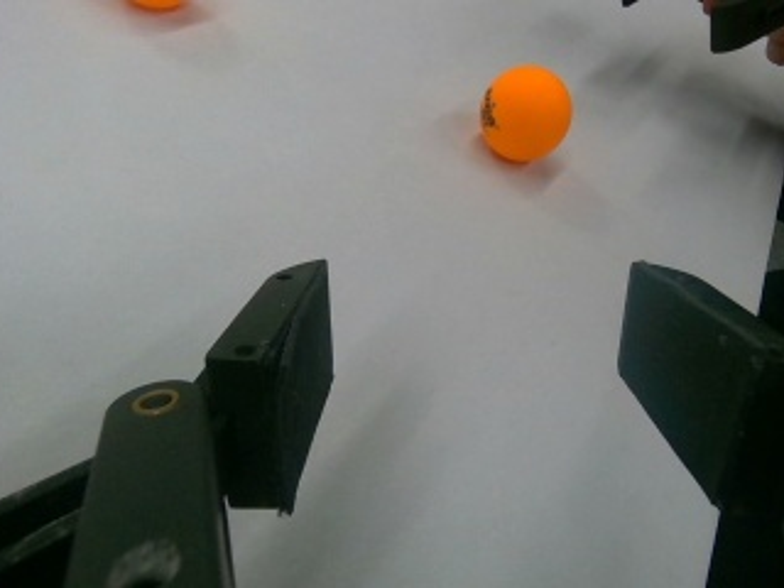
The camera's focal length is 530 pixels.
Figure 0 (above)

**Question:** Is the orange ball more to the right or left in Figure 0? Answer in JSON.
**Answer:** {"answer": "right"}

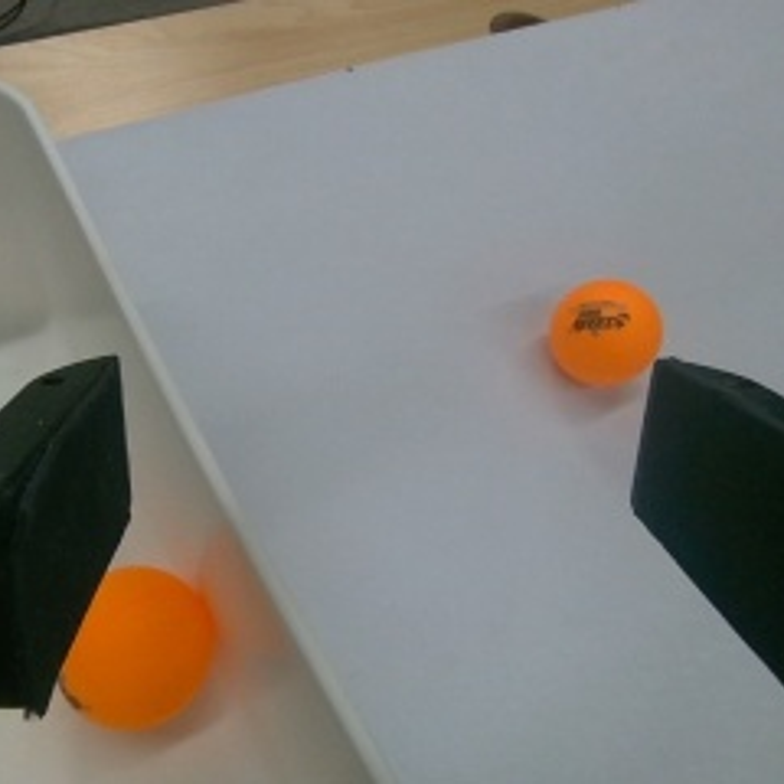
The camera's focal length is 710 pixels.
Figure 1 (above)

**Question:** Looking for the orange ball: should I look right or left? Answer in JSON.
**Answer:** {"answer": "right"}

